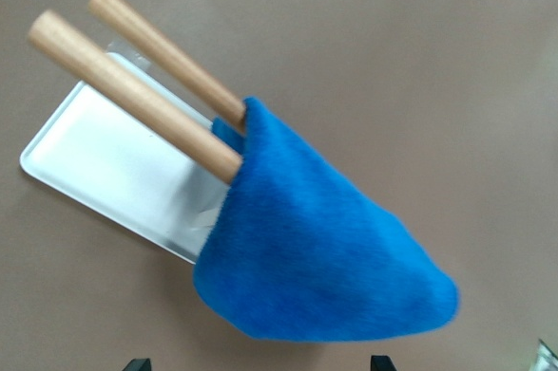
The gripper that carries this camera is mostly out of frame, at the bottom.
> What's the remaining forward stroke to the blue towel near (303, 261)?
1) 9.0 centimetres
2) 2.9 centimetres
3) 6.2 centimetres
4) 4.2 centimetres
2)
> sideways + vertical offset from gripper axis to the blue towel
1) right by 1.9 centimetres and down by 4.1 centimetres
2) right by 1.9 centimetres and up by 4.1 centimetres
2)
